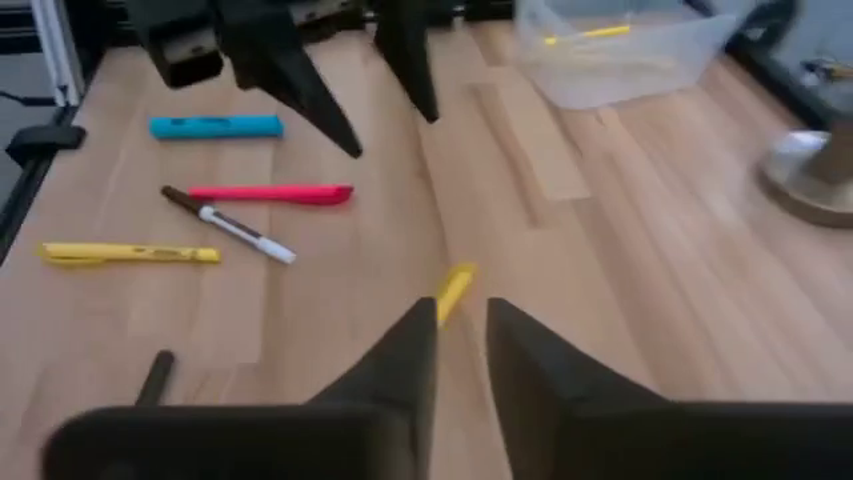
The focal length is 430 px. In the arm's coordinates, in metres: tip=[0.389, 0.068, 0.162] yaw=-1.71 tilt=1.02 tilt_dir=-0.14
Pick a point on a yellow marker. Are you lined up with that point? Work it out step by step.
Yellow marker: at (63, 254)
Going straight down, the gripper lands at: (440, 459)
Error right in the image ~ -0.272 m
Error up in the image ~ 0.132 m
Image right, in the arm's axes = (cos(yaw), sin(yaw)) = (cos(-1.71), sin(-1.71)) = (-0.139, -0.990)
Image up, in the arm's axes = (-sin(yaw), cos(yaw)) = (0.990, -0.139)
Move = error right * image right + error up * image up = -0.272 * (-0.139, -0.990) + 0.132 * (0.990, -0.139) = (0.168, 0.251) m
New position = tip + move = (0.389, 0.068) + (0.168, 0.251) = (0.557, 0.319) m
Distance to move = sqrt(0.168**2 + 0.251**2) = 0.302 m
Lined up (within 0.02 m)? 0.302 >= 0.02, so no
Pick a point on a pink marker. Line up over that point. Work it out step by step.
Pink marker: at (297, 194)
Going straight down, the gripper lands at: (440, 459)
Error right in the image ~ -0.112 m
Error up in the image ~ 0.194 m
Image right, in the arm's axes = (cos(yaw), sin(yaw)) = (cos(-1.71), sin(-1.71)) = (-0.139, -0.990)
Image up, in the arm's axes = (-sin(yaw), cos(yaw)) = (0.990, -0.139)
Move = error right * image right + error up * image up = -0.112 * (-0.139, -0.990) + 0.194 * (0.990, -0.139) = (0.208, 0.084) m
New position = tip + move = (0.389, 0.068) + (0.208, 0.084) = (0.597, 0.152) m
Distance to move = sqrt(0.208**2 + 0.084**2) = 0.224 m
Lined up already (within 0.02 m)? 0.224 >= 0.02, so no
